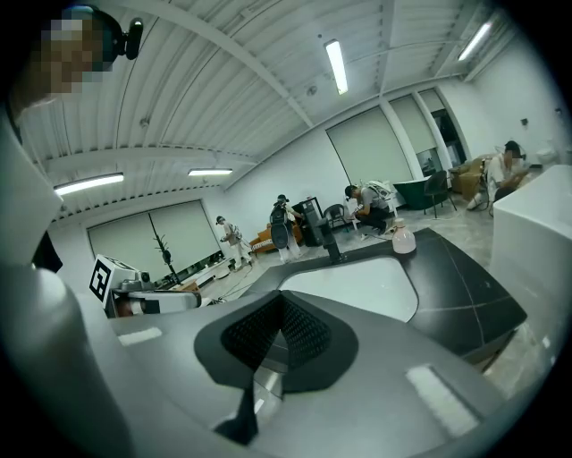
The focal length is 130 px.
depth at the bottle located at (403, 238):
34 centimeters
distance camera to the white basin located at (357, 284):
38 centimeters
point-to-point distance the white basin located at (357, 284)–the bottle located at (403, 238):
20 centimeters
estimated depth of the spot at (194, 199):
388 centimeters
